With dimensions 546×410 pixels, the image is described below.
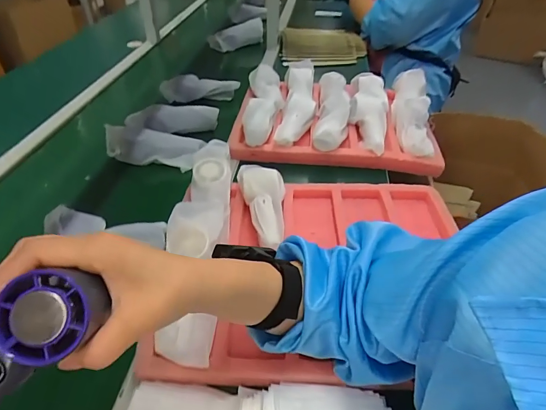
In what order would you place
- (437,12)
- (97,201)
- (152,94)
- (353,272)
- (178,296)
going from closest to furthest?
(178,296), (353,272), (97,201), (437,12), (152,94)

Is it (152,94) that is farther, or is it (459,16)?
(152,94)

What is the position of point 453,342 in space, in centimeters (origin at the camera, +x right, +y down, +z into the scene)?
(11.0, 8.4, 22.1)

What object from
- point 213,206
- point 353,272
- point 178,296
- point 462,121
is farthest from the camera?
point 462,121

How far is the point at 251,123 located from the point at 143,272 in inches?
19.04

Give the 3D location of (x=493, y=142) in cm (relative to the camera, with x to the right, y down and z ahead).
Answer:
(77.2, -21.8, 127.1)

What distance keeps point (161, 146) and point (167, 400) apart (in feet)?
1.547

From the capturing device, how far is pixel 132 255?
239 millimetres

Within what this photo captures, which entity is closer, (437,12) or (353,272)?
(353,272)

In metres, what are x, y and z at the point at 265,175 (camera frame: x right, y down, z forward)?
(-0.013, -0.046, 0.566)

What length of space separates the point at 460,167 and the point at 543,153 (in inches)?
10.21

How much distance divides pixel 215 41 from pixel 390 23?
57.2cm

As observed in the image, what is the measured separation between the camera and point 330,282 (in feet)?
1.147

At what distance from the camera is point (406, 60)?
127.8cm

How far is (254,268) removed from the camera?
1.066 feet

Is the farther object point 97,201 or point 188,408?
point 97,201

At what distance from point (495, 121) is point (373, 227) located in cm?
110.5

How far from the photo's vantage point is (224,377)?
38.9 cm

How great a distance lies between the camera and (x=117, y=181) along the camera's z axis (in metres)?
0.698

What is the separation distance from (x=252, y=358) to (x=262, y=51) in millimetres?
1167

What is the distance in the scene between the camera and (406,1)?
1109mm

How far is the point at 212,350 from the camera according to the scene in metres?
0.403

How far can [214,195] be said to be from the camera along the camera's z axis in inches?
20.98
